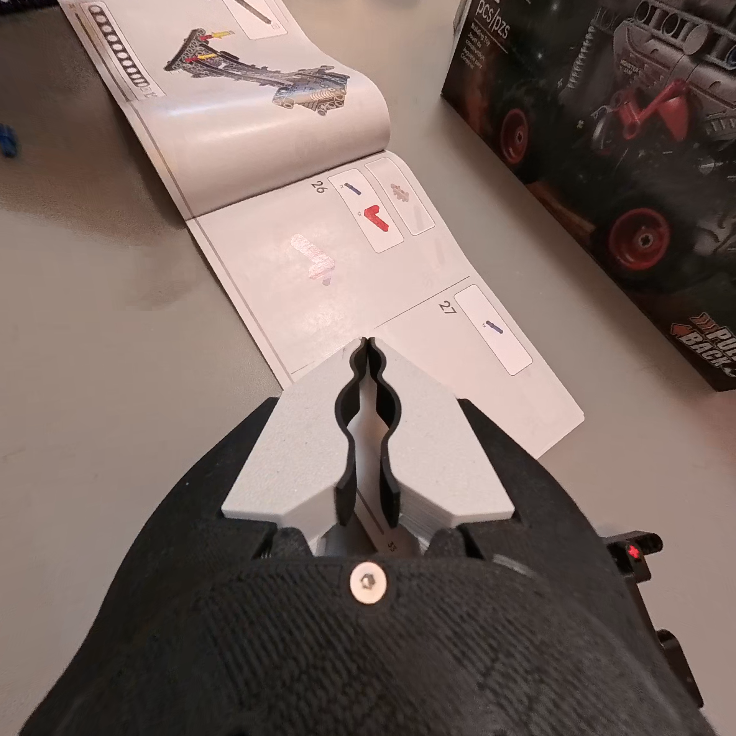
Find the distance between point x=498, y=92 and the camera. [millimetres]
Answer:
188mm.
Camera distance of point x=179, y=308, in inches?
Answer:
5.8in.
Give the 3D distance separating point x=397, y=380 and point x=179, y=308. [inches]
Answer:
4.5in.
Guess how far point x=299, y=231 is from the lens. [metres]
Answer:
0.166m.
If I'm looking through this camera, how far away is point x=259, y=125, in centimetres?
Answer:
15.4cm.
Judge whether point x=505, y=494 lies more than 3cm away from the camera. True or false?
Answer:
True.
